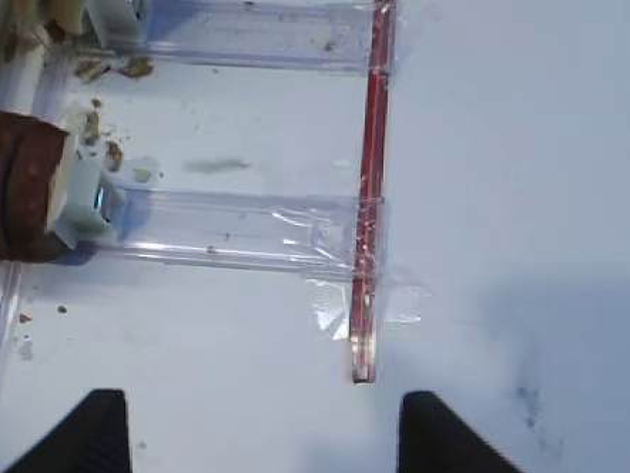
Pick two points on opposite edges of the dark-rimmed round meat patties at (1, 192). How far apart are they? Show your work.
True size ~ 6.1 cm
Edge pixels: (1, 258), (3, 111)
Size in the image = sqrt((3 - 1)**2 + (258 - 111)**2) = 147 px
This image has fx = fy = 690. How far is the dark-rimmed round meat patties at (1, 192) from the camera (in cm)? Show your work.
Depth = focal length * true size / size in the image = 690 * 6.1 / 147 = 28.6 cm
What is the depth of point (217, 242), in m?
0.33
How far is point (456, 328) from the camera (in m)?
0.31
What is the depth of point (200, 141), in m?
0.34
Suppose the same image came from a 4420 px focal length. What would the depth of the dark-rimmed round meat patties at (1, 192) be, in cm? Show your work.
Depth = focal length * true size / size in the image = 4420 * 6.1 / 147 = 183.4 cm
